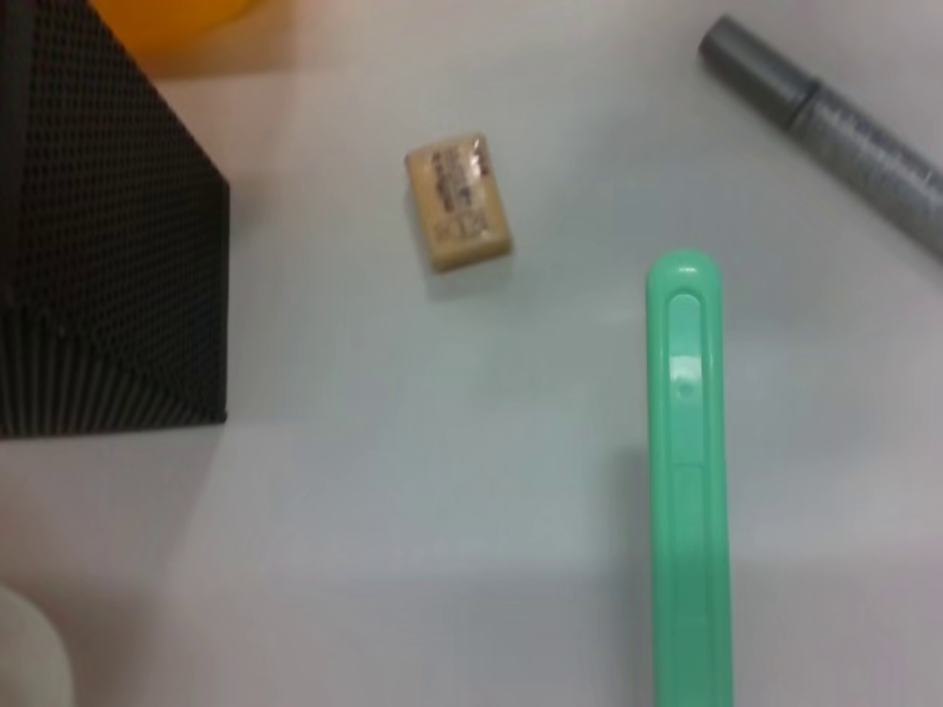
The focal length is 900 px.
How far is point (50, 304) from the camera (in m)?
0.153
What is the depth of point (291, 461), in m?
0.237
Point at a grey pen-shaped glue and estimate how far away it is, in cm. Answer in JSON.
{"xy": [840, 124], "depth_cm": 23.0}
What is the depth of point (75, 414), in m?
0.214
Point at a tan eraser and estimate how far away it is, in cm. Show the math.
Position in the image: (460, 203)
Edges: (441, 142), (473, 263)
Apparent size = sqrt((473 - 441)^2 + (263 - 142)^2) = 125 px
Real size ≈ 3.4 cm
Depth = focal length * real size / apparent size = 900 * 3.4 / 125 = 24.5 cm
